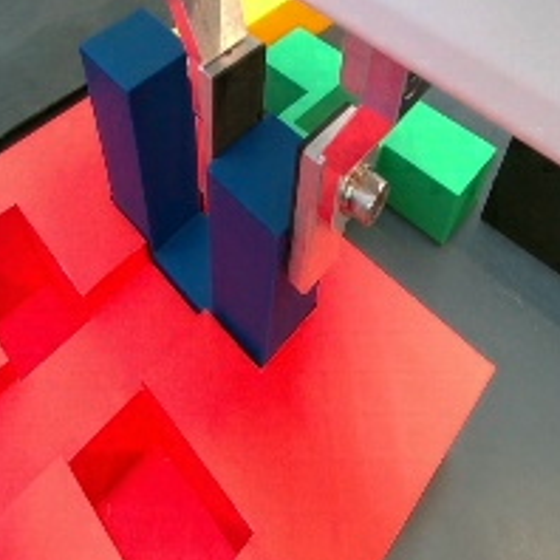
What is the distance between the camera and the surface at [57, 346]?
21.6cm.
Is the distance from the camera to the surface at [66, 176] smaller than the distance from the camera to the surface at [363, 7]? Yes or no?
No.
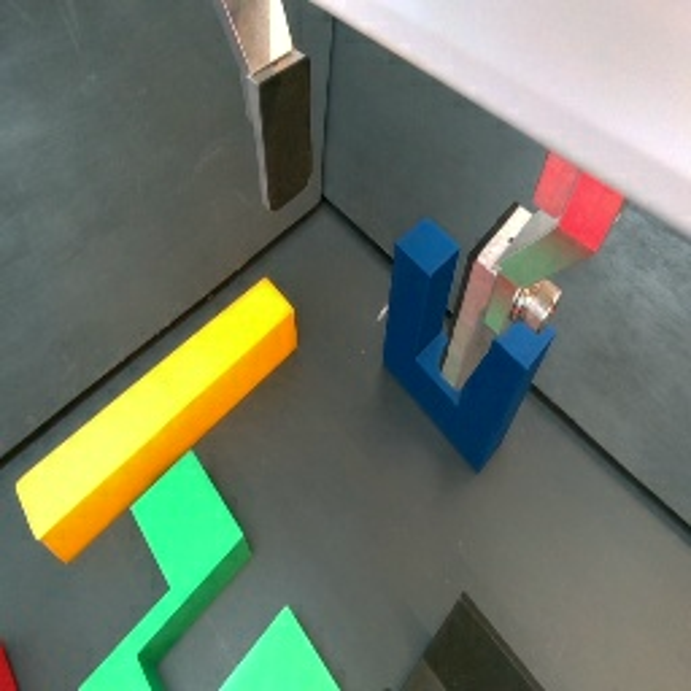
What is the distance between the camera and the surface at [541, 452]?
31.6cm.
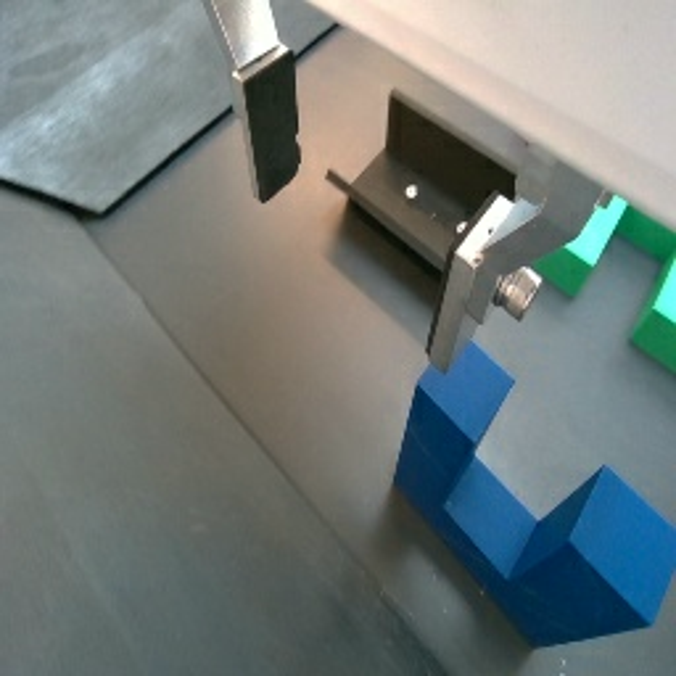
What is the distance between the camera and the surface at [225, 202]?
36.5cm.
